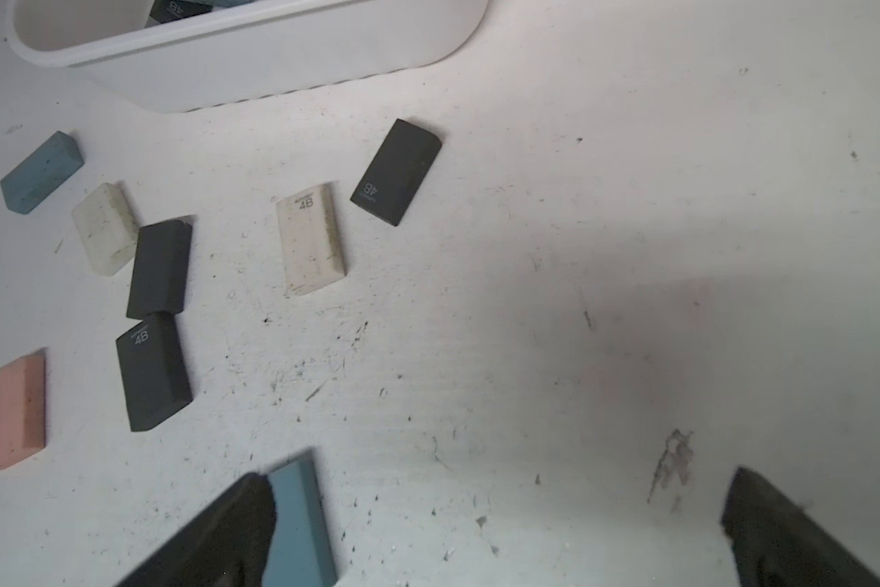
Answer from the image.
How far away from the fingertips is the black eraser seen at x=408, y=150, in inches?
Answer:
roughly 6 in
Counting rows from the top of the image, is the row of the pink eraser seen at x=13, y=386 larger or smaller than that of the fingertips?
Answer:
The row number is smaller for the pink eraser seen at x=13, y=386.
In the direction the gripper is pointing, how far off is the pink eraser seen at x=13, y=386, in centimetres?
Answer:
11 cm forward.
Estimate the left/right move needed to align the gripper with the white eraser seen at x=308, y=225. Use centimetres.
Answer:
Around 9 cm to the left.
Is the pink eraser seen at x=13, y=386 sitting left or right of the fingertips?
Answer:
Left, I think.
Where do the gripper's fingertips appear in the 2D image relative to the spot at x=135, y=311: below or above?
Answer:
The gripper's fingertips appear below the spot at x=135, y=311 in the 2D image.
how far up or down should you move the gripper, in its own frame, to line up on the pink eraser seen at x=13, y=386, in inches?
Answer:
It's 3 in down.
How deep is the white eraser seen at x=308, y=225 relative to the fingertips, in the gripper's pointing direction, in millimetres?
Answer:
Something like 135 mm.
